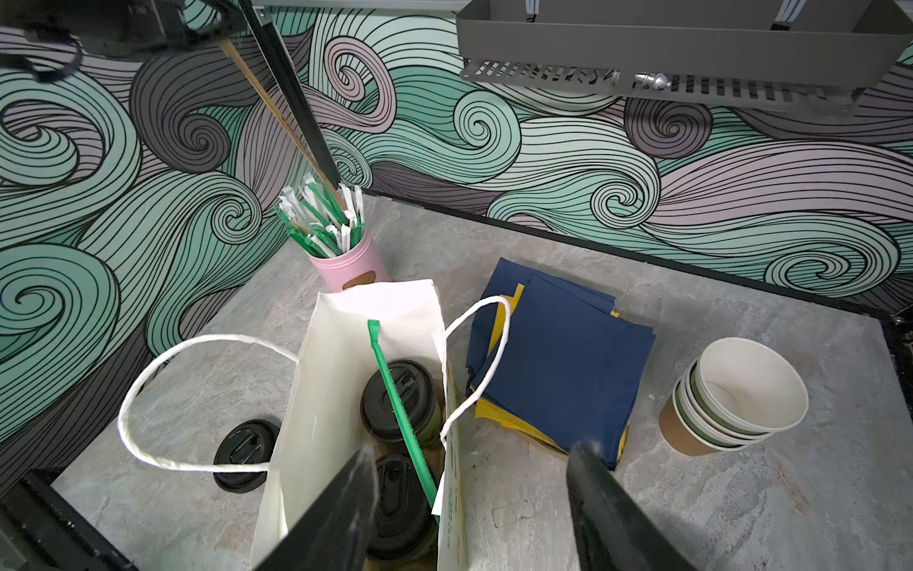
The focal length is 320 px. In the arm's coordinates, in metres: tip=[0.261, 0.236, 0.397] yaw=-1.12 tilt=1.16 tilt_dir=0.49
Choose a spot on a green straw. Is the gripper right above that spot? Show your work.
Green straw: at (399, 410)
Spot straight below the gripper: (495, 539)
Gap right in the picture ≈ -0.084 m
Gap up in the picture ≈ 0.087 m
Picture right, in the arm's axes = (cos(yaw), sin(yaw)) = (cos(-1.12), sin(-1.12)) = (0.436, -0.900)
Picture up, in the arm's axes = (-sin(yaw), cos(yaw)) = (0.900, 0.436)
Move = gap right * picture right + gap up * picture up = -0.084 * (0.436, -0.900) + 0.087 * (0.900, 0.436) = (0.042, 0.114) m
Goal = tip + move = (0.261, 0.236) + (0.042, 0.114) = (0.303, 0.350) m
Distance to move = sqrt(0.042^2 + 0.114^2) = 0.121 m
Lined up (within 0.02 m)? 0.121 >= 0.02, so no
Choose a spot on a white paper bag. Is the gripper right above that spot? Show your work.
White paper bag: at (335, 356)
Spot straight below the gripper: (495, 539)
Gap right in the picture ≈ -0.145 m
Gap up in the picture ≈ 0.128 m
Picture right, in the arm's axes = (cos(yaw), sin(yaw)) = (cos(-1.12), sin(-1.12)) = (0.436, -0.900)
Picture up, in the arm's axes = (-sin(yaw), cos(yaw)) = (0.900, 0.436)
Move = gap right * picture right + gap up * picture up = -0.145 * (0.436, -0.900) + 0.128 * (0.900, 0.436) = (0.052, 0.186) m
Goal = tip + move = (0.261, 0.236) + (0.052, 0.186) = (0.313, 0.422) m
Distance to move = sqrt(0.052^2 + 0.186^2) = 0.193 m
Lined up (within 0.02 m)? 0.193 >= 0.02, so no
